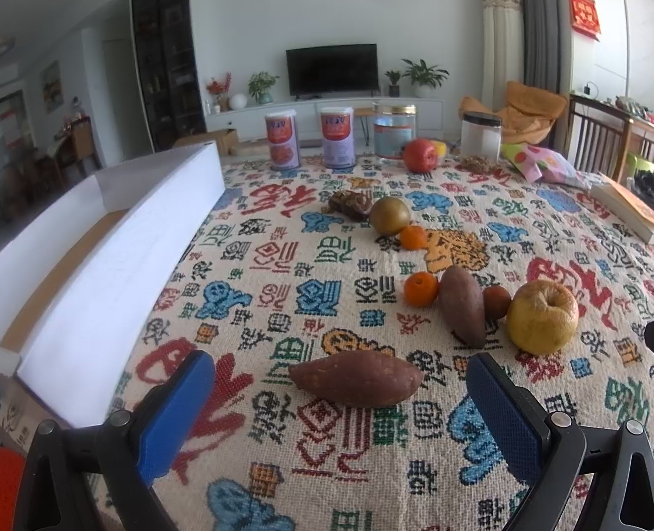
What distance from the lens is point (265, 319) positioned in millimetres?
273

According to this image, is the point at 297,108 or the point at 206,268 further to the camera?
the point at 297,108

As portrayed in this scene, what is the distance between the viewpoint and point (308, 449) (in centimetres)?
17.3

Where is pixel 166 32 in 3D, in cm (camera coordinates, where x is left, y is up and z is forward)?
(171.4, 244.5, 216.2)

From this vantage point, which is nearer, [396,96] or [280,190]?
[280,190]

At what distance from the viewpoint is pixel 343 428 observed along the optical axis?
0.184 metres

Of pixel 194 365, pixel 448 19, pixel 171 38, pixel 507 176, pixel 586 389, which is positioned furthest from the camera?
pixel 171 38

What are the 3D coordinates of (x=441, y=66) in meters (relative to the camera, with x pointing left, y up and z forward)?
(-1.068, 1.892, 2.293)

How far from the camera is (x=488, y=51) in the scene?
6.405 ft

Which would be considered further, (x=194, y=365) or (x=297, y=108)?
(x=297, y=108)

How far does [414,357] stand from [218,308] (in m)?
0.190

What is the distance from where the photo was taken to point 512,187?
47.3cm

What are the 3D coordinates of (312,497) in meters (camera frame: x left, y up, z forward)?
(0.010, -0.140, 0.145)

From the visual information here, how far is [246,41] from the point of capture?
235.6 cm

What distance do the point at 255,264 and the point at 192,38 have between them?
3.189 metres

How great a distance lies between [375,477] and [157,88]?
147.46 inches

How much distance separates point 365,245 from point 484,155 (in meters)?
0.368

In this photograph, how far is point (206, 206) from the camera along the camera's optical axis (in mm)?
452

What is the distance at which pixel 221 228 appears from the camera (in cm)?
42.4

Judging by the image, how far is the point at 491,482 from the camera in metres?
0.133

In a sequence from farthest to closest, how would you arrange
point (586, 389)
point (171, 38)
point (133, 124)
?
point (133, 124) > point (171, 38) > point (586, 389)

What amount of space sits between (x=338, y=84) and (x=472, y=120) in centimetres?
252.1

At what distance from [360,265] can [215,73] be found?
10.599ft
